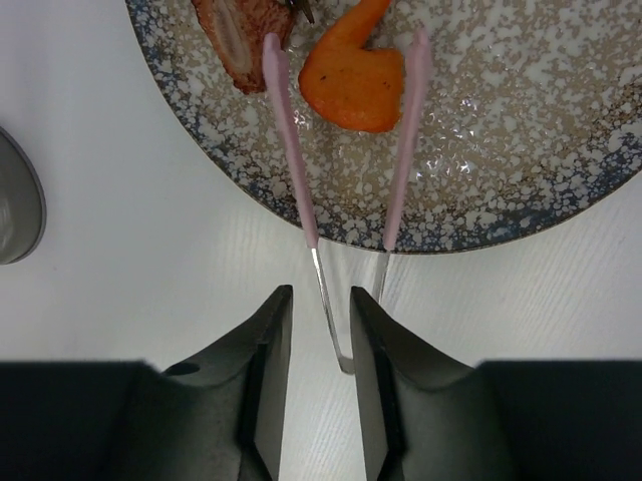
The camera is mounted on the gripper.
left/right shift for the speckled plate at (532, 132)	right by 10.3 centimeters
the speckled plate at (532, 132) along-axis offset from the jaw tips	8.3 centimeters
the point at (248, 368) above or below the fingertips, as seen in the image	below
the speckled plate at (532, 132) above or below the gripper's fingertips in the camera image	above
